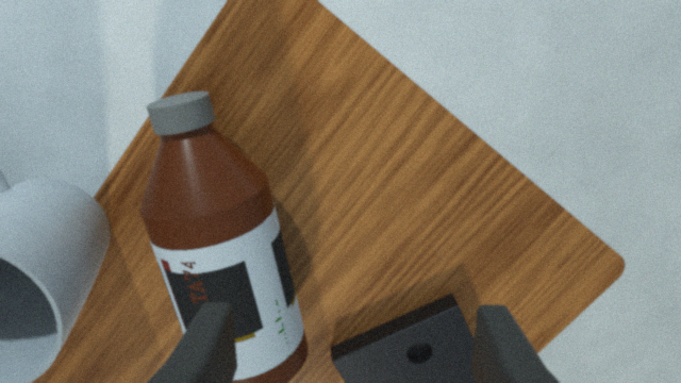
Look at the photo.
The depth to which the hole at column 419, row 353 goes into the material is 0.6 centimeters.
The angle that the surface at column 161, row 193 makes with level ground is 46°.
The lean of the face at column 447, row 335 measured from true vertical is 90°.
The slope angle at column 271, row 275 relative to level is 52°.
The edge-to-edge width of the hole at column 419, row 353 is 1.8 centimeters.
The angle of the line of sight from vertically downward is 23°.
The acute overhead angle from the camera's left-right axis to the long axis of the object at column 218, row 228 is 80°.
